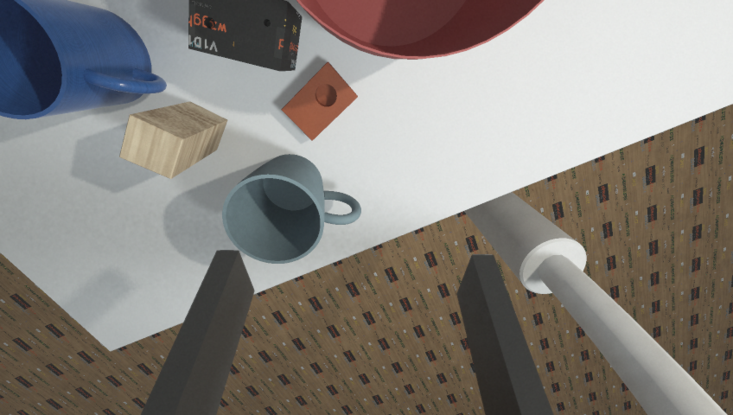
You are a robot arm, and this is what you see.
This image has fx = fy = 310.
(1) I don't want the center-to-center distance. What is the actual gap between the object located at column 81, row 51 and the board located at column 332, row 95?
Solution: 0.101 metres.
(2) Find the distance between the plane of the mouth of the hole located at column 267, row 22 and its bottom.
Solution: 0.009 metres.
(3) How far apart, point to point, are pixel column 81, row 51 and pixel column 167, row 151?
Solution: 0.090 metres.
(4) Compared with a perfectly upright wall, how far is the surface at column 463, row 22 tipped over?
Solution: 9°.
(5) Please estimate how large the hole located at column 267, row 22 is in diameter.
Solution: 0.005 metres.
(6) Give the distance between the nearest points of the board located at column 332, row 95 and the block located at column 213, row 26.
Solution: 0.017 metres.
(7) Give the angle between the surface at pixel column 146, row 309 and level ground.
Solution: 0°.
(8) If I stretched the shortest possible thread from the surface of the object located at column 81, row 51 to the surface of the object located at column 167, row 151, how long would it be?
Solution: 0.012 metres.
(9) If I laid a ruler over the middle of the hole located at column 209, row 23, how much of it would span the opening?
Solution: 0.008 metres.
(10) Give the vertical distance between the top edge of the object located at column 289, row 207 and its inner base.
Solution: 0.097 metres.
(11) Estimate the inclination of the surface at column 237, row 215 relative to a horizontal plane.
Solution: 87°.
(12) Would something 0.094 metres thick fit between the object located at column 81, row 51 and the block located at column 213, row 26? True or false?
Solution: False.
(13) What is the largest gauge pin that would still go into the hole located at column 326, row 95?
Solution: 0.022 metres.
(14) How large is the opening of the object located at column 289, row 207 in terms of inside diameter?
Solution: 0.083 metres.
